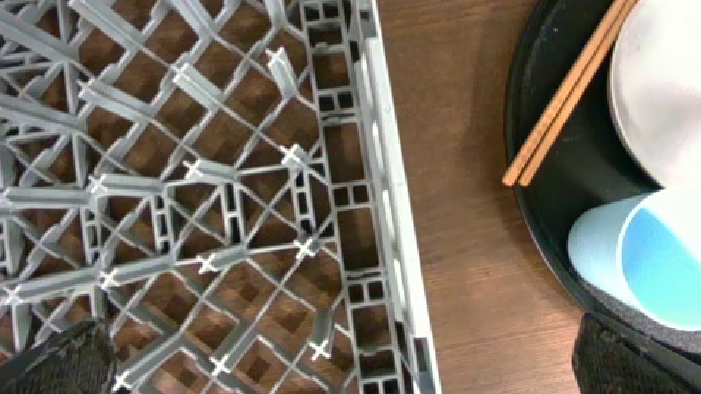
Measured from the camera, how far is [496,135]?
351 millimetres

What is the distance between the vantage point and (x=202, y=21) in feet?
1.03

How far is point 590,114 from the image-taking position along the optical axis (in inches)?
13.67

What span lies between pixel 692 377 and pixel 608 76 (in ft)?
1.02

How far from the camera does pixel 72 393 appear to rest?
8.3cm

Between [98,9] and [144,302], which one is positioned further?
[144,302]

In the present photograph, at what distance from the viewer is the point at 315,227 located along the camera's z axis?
331 mm

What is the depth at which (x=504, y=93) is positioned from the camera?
1.156 ft

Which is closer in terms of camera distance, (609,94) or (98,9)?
(98,9)

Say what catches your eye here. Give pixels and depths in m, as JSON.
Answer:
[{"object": "blue cup", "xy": [670, 254], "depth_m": 0.306}]

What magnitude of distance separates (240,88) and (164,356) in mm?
187

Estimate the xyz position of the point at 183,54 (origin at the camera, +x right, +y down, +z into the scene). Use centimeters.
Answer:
(-11.9, -10.1, 33.3)

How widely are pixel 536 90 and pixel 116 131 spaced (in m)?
0.31

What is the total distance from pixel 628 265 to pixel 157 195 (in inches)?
12.90

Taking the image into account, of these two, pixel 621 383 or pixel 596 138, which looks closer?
pixel 621 383

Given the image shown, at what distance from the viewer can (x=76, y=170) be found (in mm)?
330

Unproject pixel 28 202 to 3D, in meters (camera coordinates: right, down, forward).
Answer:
(-0.200, 0.004, 0.292)

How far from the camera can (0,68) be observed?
0.33 metres
